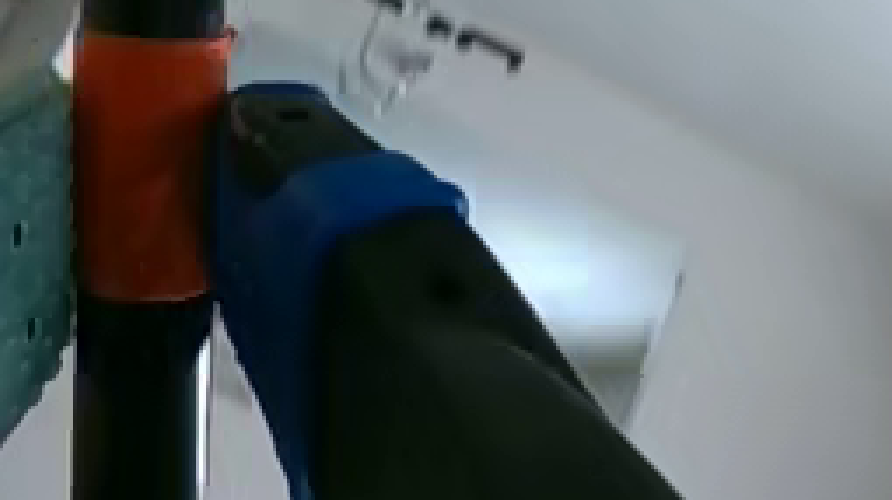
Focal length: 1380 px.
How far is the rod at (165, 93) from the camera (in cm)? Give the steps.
Real span ~ 1.2 cm
Edges: (77, 92), (217, 95)
Span in the image = sqrt((217 - 77)**2 + (95 - 92)**2) = 140 px
Depth = focal length * real span / span in the image = 1380 * 1.2 / 140 = 11.8 cm
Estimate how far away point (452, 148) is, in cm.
257.7
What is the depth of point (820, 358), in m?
2.584
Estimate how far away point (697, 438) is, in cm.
250.5
